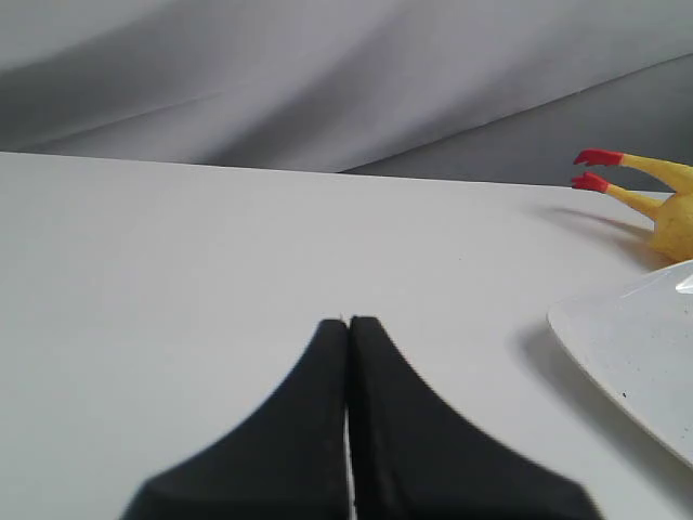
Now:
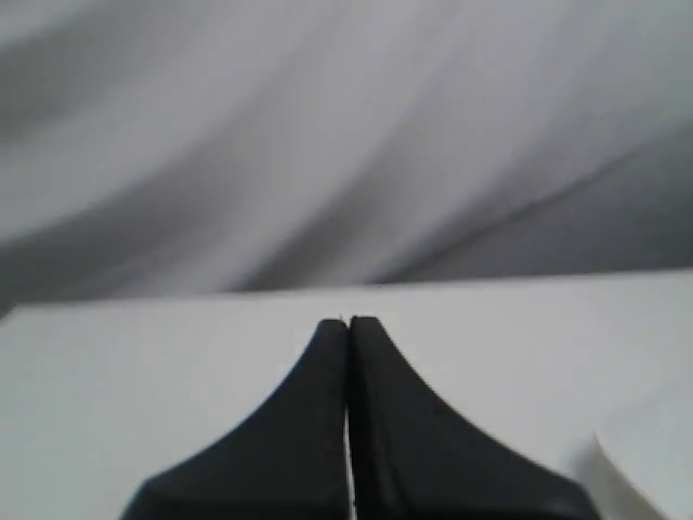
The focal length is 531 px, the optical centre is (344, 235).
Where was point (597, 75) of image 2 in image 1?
out of view
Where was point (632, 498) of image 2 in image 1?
[574, 375]
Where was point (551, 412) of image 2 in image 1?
[508, 297]
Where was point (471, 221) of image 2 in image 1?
[452, 116]
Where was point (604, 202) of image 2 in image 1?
[588, 110]
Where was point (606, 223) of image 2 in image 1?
[586, 133]
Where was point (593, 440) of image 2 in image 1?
[544, 319]
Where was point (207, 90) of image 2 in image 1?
out of view
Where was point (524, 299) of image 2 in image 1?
[495, 197]
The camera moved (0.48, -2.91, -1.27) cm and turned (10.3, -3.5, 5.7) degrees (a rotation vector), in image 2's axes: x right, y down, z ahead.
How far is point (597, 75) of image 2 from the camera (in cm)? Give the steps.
In image 1: out of view, so can't triangulate
Depth by eye ≈ 75.9 cm
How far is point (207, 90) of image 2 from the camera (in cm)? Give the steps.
In image 1: out of view, so can't triangulate
Depth by eye ≈ 76.6 cm
